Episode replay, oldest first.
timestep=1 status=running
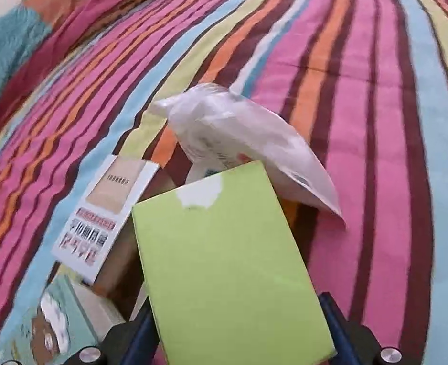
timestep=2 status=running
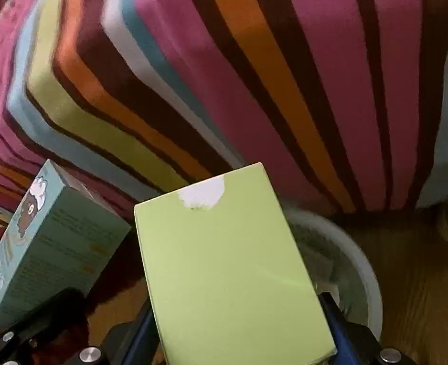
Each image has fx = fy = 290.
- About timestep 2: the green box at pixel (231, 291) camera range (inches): 4
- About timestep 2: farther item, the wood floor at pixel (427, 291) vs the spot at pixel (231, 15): wood floor at pixel (427, 291)
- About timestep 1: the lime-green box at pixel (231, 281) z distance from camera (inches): 4
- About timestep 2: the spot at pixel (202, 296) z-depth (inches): 4
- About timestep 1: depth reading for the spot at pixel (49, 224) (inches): 9
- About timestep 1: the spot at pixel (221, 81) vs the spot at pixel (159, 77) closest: spot at pixel (221, 81)
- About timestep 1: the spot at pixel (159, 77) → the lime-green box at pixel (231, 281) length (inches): 10
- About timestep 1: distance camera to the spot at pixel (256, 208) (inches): 4
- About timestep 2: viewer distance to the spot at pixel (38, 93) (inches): 6
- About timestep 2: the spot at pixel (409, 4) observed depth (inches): 3
